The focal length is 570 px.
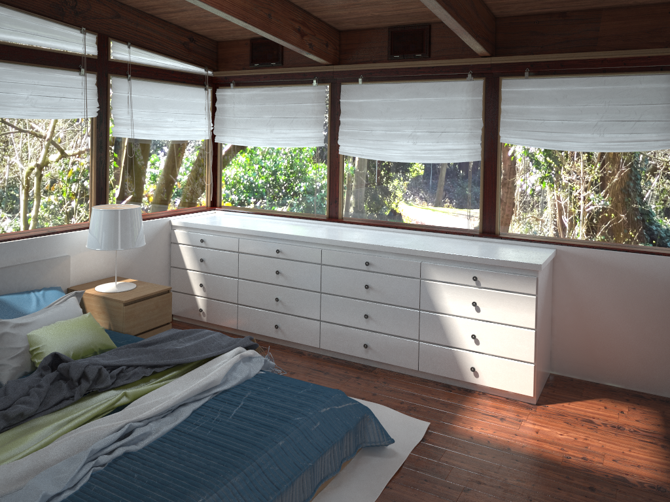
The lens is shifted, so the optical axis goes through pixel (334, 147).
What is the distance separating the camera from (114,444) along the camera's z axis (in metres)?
2.33

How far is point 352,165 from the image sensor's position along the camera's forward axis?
4.92 m

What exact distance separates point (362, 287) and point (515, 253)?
1077 millimetres

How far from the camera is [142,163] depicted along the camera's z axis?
192 inches

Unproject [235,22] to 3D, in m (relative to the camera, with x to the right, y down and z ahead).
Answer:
(-0.68, -0.85, 3.89)

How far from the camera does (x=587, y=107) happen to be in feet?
12.9

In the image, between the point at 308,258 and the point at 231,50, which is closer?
the point at 308,258

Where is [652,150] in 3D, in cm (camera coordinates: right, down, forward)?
(207, 2, 373)

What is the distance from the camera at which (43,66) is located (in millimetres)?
4056

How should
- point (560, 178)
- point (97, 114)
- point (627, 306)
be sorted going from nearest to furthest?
point (627, 306), point (560, 178), point (97, 114)

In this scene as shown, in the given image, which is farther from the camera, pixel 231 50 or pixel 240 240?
pixel 231 50

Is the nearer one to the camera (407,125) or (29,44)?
(29,44)

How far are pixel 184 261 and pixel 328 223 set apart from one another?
50.6 inches

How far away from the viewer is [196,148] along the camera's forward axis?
5.46m

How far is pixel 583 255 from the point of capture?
3907mm

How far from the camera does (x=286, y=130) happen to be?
5.15 metres

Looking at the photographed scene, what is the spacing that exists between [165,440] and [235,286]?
2.17m

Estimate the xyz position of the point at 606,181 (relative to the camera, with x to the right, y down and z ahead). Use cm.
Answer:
(187, 23, 395)

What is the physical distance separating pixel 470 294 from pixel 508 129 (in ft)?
4.07

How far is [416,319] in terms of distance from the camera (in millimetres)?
3873

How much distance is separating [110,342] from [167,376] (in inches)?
25.6

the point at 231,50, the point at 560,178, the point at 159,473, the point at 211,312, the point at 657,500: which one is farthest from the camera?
the point at 231,50

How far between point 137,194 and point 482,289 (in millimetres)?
2925
